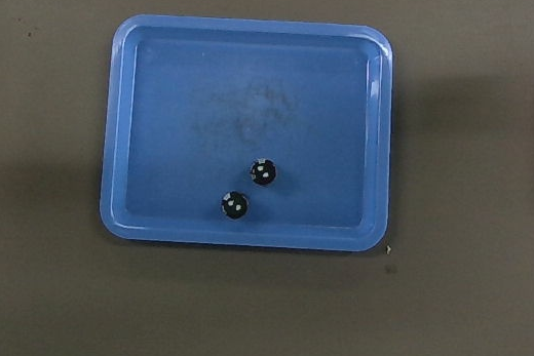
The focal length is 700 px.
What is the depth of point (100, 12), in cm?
87.4
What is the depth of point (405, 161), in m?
0.85
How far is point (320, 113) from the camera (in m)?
0.85
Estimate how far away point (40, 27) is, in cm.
87.2
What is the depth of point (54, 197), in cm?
84.4
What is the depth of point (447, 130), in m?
0.85
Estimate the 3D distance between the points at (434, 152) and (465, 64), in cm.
11.4
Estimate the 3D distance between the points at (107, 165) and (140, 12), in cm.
19.2
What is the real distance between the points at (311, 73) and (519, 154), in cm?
26.8
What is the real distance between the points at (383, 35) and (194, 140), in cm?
26.2
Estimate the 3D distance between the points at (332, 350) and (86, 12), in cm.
50.2
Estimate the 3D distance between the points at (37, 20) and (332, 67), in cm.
37.0
